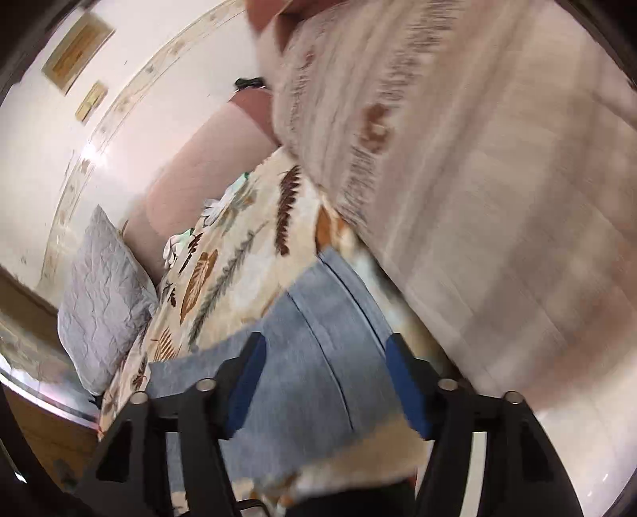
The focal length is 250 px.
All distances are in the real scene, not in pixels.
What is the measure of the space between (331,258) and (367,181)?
0.084m

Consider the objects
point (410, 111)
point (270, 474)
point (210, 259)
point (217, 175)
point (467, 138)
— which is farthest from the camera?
point (217, 175)

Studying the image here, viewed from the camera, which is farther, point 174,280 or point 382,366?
point 174,280

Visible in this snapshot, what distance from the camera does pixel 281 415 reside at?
8.23 inches

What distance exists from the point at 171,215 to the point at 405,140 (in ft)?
2.278

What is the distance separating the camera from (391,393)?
0.174 m

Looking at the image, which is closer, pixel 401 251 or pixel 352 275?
pixel 401 251

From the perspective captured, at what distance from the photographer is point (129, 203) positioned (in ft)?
2.467

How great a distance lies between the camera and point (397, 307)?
208mm

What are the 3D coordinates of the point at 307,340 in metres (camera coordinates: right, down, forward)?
(-0.014, 0.062, 0.222)

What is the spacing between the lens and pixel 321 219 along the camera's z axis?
0.332 meters

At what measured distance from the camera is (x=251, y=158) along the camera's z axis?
23.78 inches

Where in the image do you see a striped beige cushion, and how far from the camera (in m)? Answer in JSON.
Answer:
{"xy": [477, 179], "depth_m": 0.111}

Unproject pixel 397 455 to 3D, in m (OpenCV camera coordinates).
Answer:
(0.060, 0.146, 0.151)

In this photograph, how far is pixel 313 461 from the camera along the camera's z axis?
181 mm

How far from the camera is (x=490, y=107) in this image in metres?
0.092

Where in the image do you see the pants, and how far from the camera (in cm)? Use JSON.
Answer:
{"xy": [318, 350], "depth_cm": 21.2}

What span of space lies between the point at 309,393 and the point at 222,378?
5.61 inches
